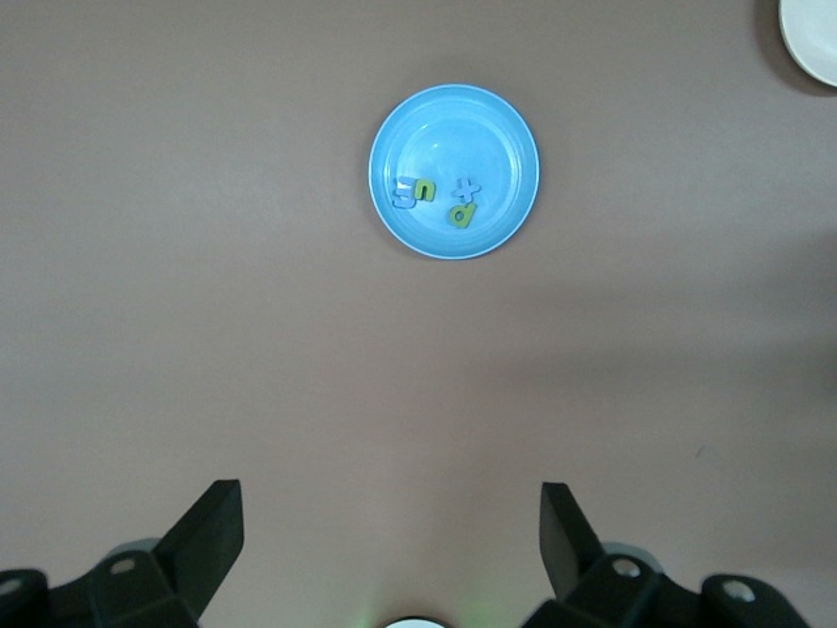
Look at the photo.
### Judging by the image, how wide do you think the blue plate @ column 454, row 169 is in cm? Answer in JSON.
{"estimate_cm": 19.8}

### Where along the depth axis is the blue plate @ column 454, row 169, counting from the camera in cm? Answer in JSON.
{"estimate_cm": 60.8}

